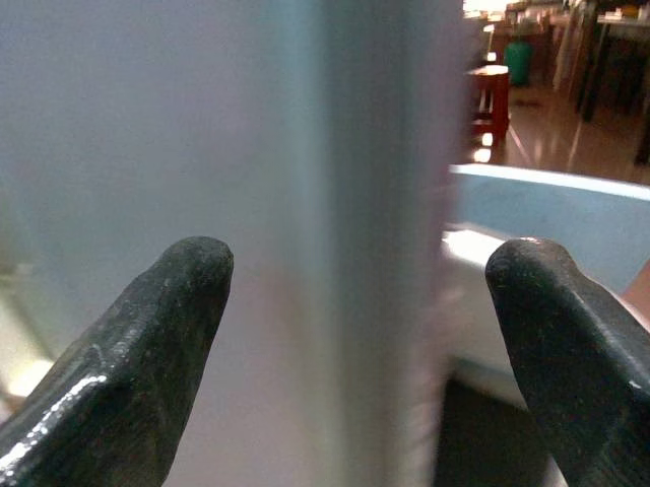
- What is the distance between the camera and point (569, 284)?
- Point (569, 284) sits about 0.074 m away.
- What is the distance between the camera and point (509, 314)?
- Point (509, 314) sits about 0.090 m away.
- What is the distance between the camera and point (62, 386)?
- Point (62, 386) sits about 0.055 m away.
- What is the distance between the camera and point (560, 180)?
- Point (560, 180) sits about 0.616 m away.
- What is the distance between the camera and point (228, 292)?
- Point (228, 292) sits about 0.099 m away.
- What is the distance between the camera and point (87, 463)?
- Point (87, 463) sits about 0.054 m away.
